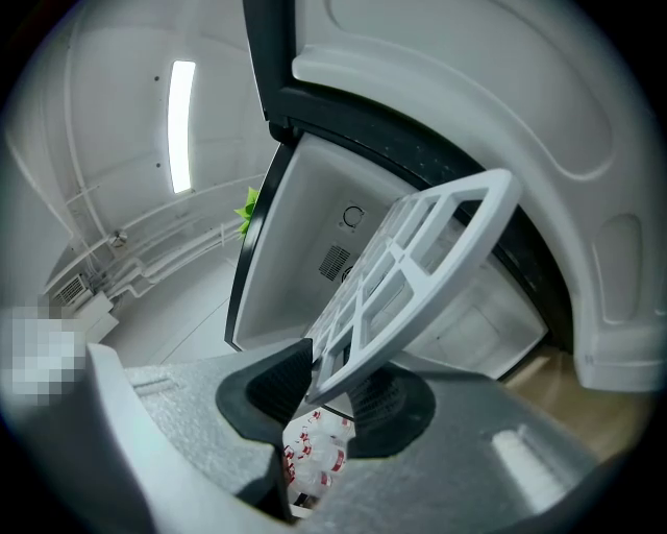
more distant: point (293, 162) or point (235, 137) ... point (235, 137)
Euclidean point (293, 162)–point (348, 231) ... 19.1 centimetres
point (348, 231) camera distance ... 31.0 centimetres
